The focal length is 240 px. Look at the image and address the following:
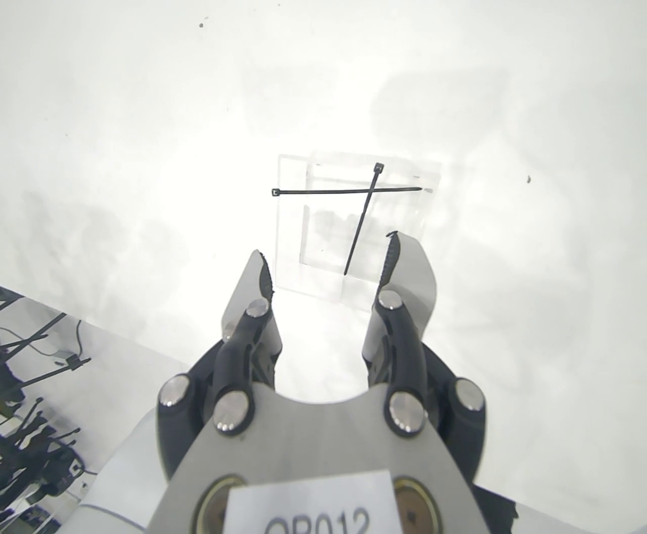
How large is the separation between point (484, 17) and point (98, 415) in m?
4.03

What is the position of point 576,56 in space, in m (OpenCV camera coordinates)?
(0.127, -0.102, 0.116)

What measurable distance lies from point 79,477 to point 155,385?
3333 mm

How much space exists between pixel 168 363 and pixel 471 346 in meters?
2.10

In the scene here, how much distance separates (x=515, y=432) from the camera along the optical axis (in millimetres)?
198

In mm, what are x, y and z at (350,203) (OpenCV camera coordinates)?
(18, -40, 175)

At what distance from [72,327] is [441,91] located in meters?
2.87

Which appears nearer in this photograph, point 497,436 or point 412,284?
point 412,284

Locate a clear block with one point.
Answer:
(323,228)

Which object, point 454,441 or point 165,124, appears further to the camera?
point 165,124

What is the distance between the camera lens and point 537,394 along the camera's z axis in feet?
0.59

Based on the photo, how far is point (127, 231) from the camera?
0.842ft

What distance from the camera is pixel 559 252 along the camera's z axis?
0.15 metres

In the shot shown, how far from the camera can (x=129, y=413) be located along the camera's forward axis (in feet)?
7.35

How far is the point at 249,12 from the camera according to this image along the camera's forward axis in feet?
0.49

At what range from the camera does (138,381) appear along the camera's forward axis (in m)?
1.90

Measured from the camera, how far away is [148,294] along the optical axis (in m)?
0.28

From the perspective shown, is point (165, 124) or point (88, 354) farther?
point (88, 354)
